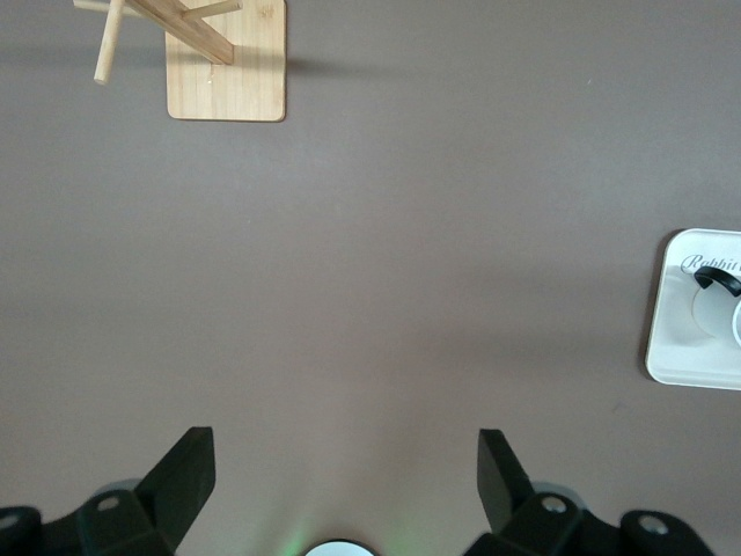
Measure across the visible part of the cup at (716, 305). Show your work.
Real span ~ 9.0 cm
Endpoints: (716, 268), (716, 337)
Span in pixels = 337 - 268 = 69 px
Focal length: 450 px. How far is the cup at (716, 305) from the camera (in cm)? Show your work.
Depth = focal length * real span / span in pixels = 450 * 9.0 / 69 = 58.7 cm
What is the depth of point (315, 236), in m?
0.638
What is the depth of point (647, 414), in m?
0.655
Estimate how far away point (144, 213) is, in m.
0.645
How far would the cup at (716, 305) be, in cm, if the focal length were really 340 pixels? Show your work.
Depth = focal length * real span / span in pixels = 340 * 9.0 / 69 = 44.3 cm
